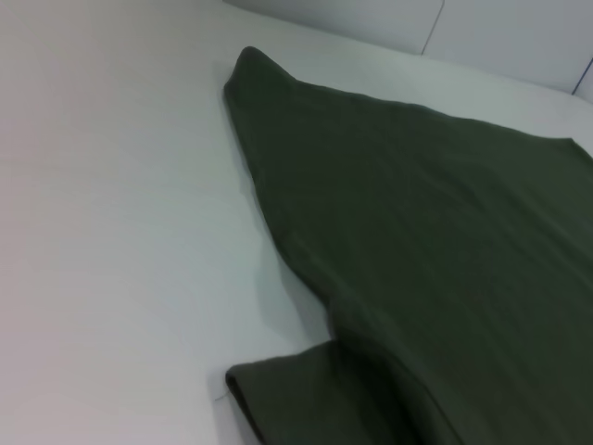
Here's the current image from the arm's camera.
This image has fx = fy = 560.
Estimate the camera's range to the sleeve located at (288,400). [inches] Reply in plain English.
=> Along the camera's viewing axis, the sleeve located at (288,400) is 9.7 in out.
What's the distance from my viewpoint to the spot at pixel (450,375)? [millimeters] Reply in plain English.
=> The spot at pixel (450,375) lies at roughly 296 mm from the camera.
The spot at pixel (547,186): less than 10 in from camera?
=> no
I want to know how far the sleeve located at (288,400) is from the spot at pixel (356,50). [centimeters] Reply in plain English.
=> A straight line from the sleeve located at (288,400) to the spot at pixel (356,50) would be 72.5 cm long.
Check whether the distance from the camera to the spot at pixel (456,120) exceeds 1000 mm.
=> no
